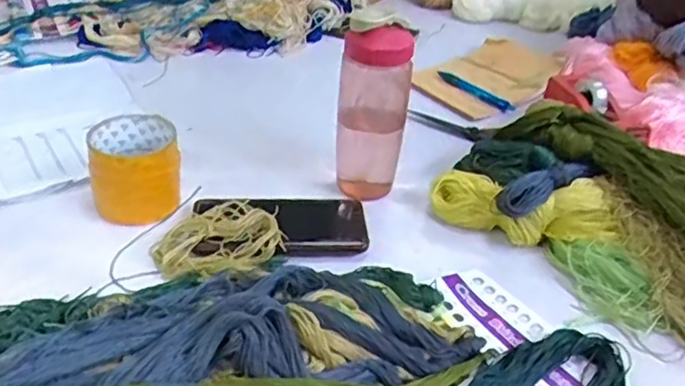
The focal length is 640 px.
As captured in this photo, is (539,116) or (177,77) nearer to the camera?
(539,116)

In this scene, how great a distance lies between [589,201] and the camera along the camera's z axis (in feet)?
2.00

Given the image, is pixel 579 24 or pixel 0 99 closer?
pixel 0 99

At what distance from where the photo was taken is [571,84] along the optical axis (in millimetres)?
812

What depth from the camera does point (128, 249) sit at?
594 millimetres

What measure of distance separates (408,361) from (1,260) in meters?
0.37

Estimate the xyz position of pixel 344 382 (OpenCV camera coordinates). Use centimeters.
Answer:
(0.1, 13.2, 44.6)

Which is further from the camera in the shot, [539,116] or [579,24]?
[579,24]

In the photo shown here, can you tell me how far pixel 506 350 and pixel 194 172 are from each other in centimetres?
40.1

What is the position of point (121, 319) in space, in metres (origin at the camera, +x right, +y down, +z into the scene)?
(-0.157, 0.090, 0.452)

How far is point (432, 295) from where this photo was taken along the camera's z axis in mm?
531

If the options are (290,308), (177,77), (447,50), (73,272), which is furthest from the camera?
(447,50)

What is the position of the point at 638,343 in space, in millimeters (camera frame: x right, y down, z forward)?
(249, 127, 539)

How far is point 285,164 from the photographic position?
2.433 ft

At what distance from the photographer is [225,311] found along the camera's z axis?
0.44 m

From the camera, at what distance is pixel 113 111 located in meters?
0.79

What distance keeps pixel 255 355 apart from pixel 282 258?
0.577 feet

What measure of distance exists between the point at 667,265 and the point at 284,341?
35.1 cm

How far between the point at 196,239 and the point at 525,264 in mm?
310

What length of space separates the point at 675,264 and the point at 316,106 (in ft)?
1.61

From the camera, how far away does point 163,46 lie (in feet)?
3.12

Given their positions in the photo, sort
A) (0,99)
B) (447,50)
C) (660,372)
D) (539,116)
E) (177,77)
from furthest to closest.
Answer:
1. (447,50)
2. (177,77)
3. (0,99)
4. (539,116)
5. (660,372)

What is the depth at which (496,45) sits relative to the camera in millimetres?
977
